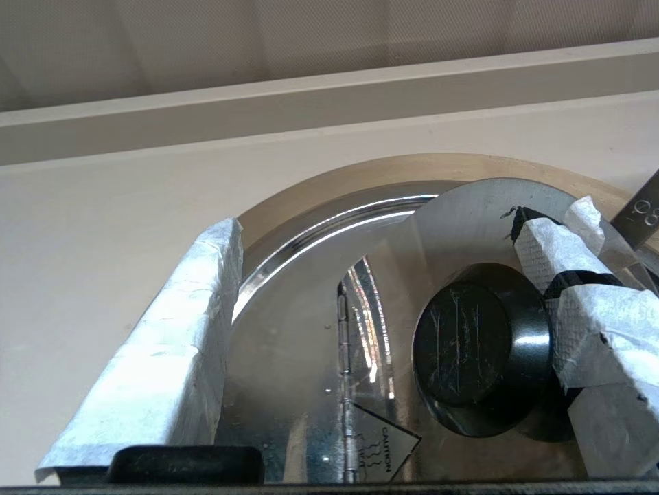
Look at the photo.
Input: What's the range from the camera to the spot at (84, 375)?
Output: Close to 7.1 in.
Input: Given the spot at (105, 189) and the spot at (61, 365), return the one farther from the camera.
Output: That's the spot at (105, 189).
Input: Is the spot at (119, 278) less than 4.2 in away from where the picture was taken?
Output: no
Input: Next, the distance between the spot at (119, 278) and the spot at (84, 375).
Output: 1.8 in
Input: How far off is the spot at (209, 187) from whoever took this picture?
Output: Around 9.3 in.
